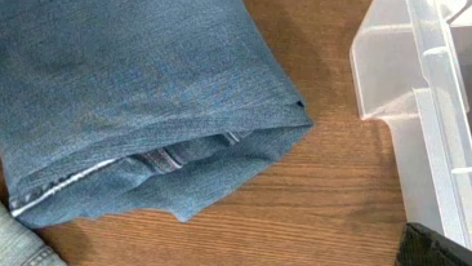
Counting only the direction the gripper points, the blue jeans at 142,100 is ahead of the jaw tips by 16 cm.
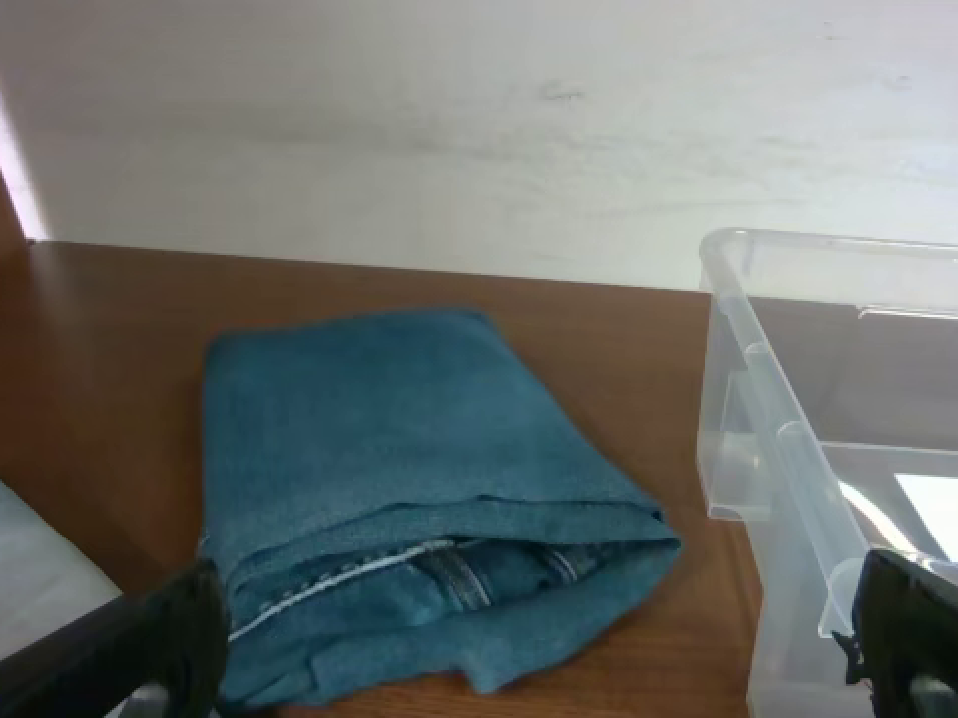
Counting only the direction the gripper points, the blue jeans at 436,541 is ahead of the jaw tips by 13 cm.
